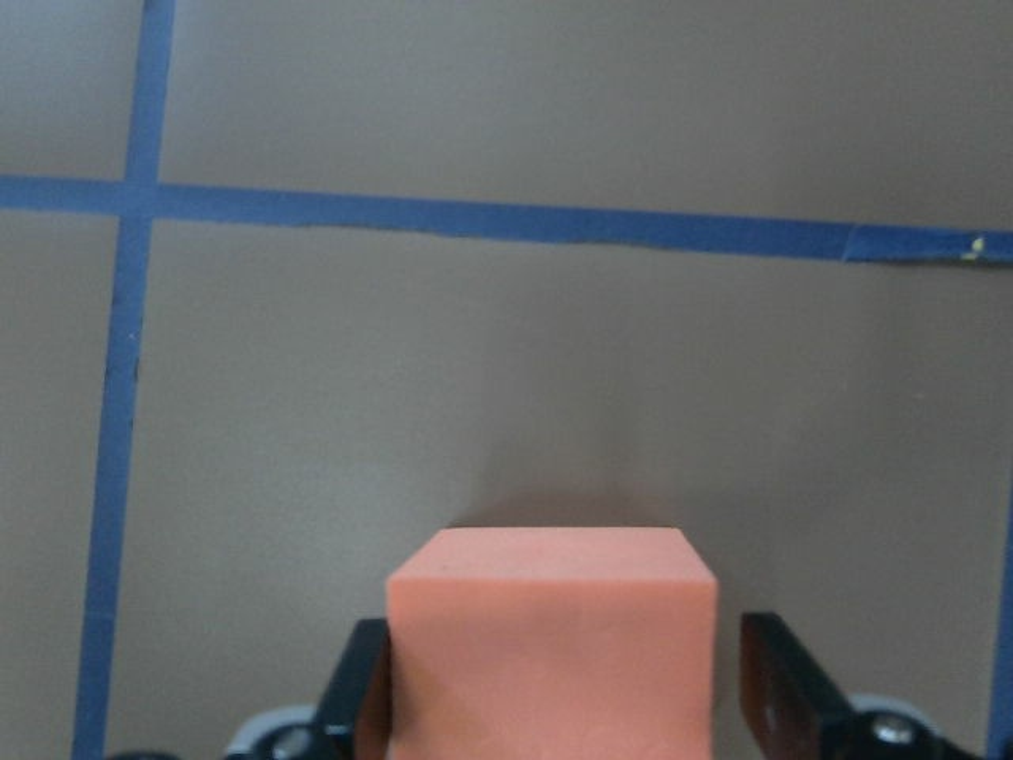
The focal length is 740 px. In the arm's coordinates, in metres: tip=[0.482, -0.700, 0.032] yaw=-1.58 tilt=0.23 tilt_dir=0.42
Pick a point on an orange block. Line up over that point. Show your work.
Orange block: at (546, 642)
Spot straight below the gripper: (564, 647)
Offset right in the image ≈ -0.003 m
Offset up in the image ≈ 0.006 m
Image right, in the arm's axes = (cos(yaw), sin(yaw)) = (cos(-1.58), sin(-1.58)) = (-0.009, -1.000)
Image up, in the arm's axes = (-sin(yaw), cos(yaw)) = (1.000, -0.009)
Move = offset right × image right + offset up × image up = -0.003 × (-0.009, -1.000) + 0.006 × (1.000, -0.009) = (0.006, 0.003) m
New position = tip + move = (0.482, -0.700) + (0.006, 0.003) = (0.488, -0.697) m
Distance to move = √(0.006² + 0.003²) = 0.007 m
Lined up already (within 0.02 m)? 0.007 < 0.02, so yes
